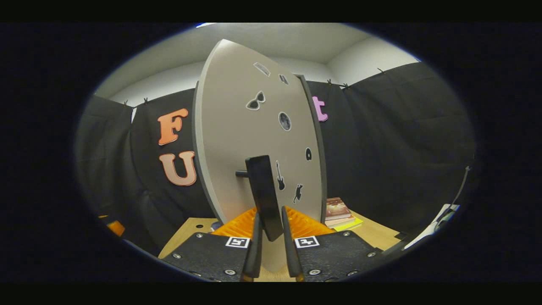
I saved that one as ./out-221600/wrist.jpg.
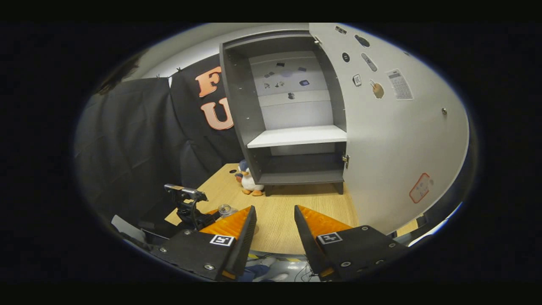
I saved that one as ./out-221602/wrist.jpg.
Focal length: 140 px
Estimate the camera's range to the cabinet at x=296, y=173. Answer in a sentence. In camera coordinates, the cabinet at x=296, y=173 has a depth of 64.6 centimetres.
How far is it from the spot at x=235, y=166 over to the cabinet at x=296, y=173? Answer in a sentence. The direct distance between the spot at x=235, y=166 and the cabinet at x=296, y=173 works out to 63.1 centimetres.
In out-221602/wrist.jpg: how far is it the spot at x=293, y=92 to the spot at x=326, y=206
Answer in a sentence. The distance from the spot at x=293, y=92 to the spot at x=326, y=206 is 70.2 centimetres.
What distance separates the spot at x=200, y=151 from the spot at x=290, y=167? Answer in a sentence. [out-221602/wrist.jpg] As the crow flies, the spot at x=200, y=151 to the spot at x=290, y=167 is 96.3 centimetres.
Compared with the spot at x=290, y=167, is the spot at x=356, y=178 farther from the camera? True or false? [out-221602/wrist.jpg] False
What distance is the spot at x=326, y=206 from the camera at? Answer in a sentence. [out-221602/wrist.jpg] From the lens, the spot at x=326, y=206 is about 51.5 centimetres away.
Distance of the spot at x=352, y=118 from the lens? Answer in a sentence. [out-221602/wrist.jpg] The spot at x=352, y=118 lies at roughly 33.1 centimetres from the camera.
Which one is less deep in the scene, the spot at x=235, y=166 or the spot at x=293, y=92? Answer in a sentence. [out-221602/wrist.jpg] Of the spot at x=235, y=166 and the spot at x=293, y=92, the camera is closer to the spot at x=293, y=92.
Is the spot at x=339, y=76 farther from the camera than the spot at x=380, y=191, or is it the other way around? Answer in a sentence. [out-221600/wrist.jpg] Of the spot at x=339, y=76 and the spot at x=380, y=191, the more remote from the camera is the spot at x=339, y=76.
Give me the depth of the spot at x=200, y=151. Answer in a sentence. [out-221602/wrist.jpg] The z-distance from the camera to the spot at x=200, y=151 is 121.2 centimetres.
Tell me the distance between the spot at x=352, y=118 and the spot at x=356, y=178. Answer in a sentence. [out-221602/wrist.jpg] A string stretched from the spot at x=352, y=118 to the spot at x=356, y=178 would measure 20.6 centimetres.
